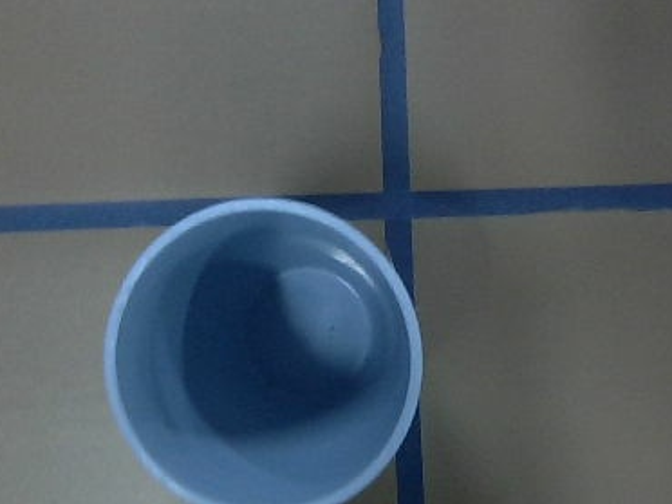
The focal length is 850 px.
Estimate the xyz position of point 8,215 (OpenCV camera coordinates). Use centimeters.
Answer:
(-12.2, -1.3, 32.9)

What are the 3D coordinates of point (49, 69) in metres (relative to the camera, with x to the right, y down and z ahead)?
(-0.105, -0.067, 0.326)

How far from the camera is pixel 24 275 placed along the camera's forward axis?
329mm

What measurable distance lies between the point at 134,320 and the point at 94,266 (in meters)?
0.104

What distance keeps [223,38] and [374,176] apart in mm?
75

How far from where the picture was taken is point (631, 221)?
31.2cm

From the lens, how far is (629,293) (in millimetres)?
312

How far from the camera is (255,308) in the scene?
321 millimetres

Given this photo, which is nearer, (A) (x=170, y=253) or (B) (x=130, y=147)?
(A) (x=170, y=253)

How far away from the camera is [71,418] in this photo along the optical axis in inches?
12.97

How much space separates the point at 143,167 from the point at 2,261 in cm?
6.4

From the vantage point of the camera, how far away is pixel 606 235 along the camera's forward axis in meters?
0.313

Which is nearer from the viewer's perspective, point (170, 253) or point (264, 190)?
point (170, 253)

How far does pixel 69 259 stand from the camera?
1.074 feet

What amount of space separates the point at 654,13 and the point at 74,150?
0.221 meters

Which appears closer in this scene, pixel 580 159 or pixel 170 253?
pixel 170 253

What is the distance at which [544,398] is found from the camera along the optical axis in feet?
1.037

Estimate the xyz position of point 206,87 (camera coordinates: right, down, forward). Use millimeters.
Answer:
(-47, -61, 322)

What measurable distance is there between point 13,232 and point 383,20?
0.159 metres

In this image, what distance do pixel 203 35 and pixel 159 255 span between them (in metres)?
0.121

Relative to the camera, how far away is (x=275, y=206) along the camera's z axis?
229mm
